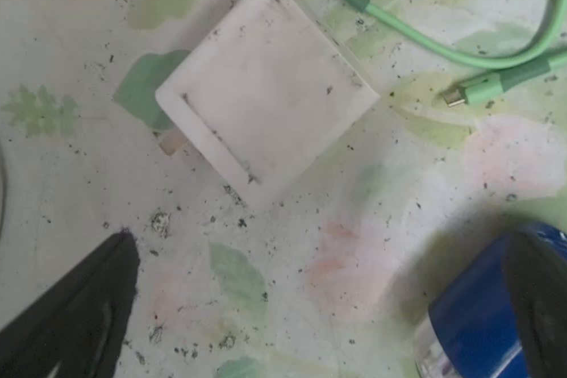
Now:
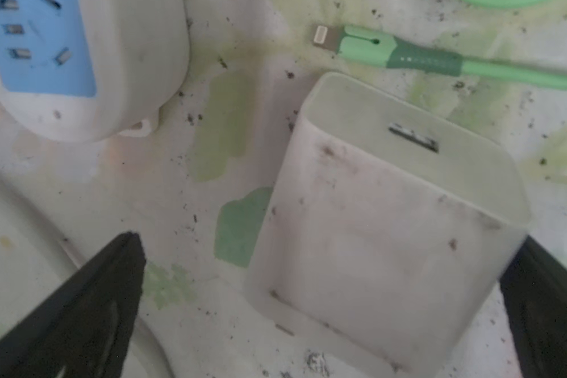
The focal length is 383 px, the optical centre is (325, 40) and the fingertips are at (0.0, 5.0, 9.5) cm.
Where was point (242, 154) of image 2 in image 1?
[181, 17]
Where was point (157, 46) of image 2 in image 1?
out of view
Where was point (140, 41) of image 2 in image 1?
out of view
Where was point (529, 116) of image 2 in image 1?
[394, 59]
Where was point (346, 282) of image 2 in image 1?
[247, 99]
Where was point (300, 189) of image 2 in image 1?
[245, 20]
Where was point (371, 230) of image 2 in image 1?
[281, 65]
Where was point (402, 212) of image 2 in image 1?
[306, 58]
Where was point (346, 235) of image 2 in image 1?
[261, 63]
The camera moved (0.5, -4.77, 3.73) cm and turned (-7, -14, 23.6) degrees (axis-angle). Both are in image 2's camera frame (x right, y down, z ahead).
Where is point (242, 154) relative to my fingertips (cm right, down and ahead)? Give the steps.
In image 1: (181, 17)
Lens distortion: small
Without the rotation = (181, 17) rotated by (7, 14, -23.6) degrees = (271, 12)
Disparity in y = 12 − 154 = -142 px
Pixels from centre = 12 − 40 = -28 px
Depth = (focal length × move down − pixels from centre × move ahead) / disparity = (383 × (-4.77) − (-28) × 3.73) / (-142) = (-1826.91 − (-104.44)) / (-142) = -1722.47 / (-142) = 12.1 cm
Right of the camera ≈ -2.6 cm
Down from the camera ≈ 3.4 cm
From the fingertips = (right, down, depth) − fingertips = (-2.6, 3.4, 12.1) − (0.0, 5.0, 9.5) = (-2.6, -1.6, 2.6) cm
Between the fingers? no
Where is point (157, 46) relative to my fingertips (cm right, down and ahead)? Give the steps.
In image 1: out of view, so can't triangulate
Estimated depth ≈ 10.6 cm
Right of the camera = (x − centre x) × depth / focal length = (157 − 325) × 10.6 / 383 = -4.6 cm
Down from the camera = (y − centre y) × depth / focal length = (46 − 40) × 10.6 / 383 = 0.2 cm
From the fingertips = (right, down, depth) − fingertips = (-4.6, 0.2, 10.6) − (0.0, 5.0, 9.5) = (-4.6, -4.8, 1.1) cm
Between the fingers? no
